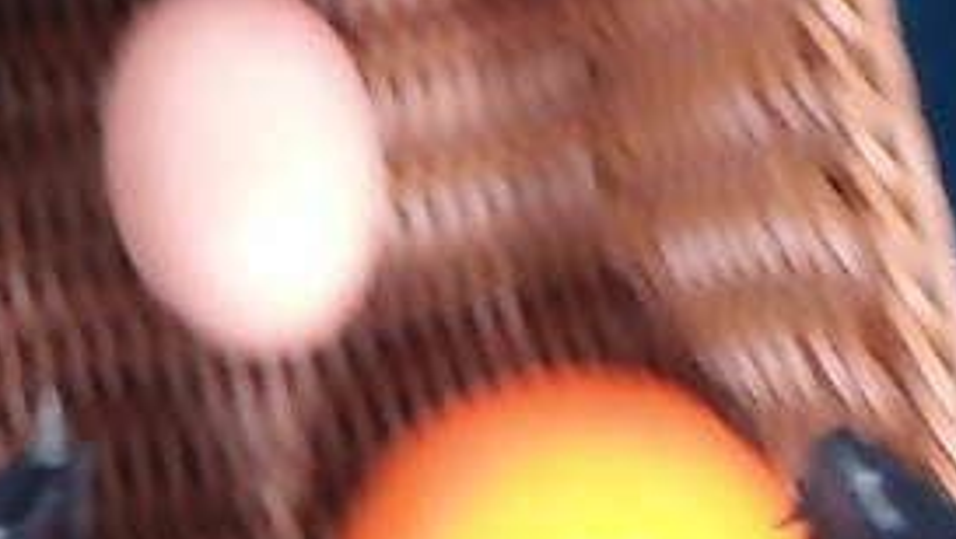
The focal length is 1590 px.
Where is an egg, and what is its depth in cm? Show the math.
Location: (243, 131)
Edges: (105, 179), (380, 148)
Size in pixels = sqrt((380 - 105)**2 + (179 - 148)**2) = 277 px
True size ~ 4.3 cm
Distance from the camera = focal length * true size / size in pixels = 1590 * 4.3 / 277 = 24.7 cm
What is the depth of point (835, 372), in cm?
24.9
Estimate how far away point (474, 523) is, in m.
0.22
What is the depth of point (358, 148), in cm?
24.7
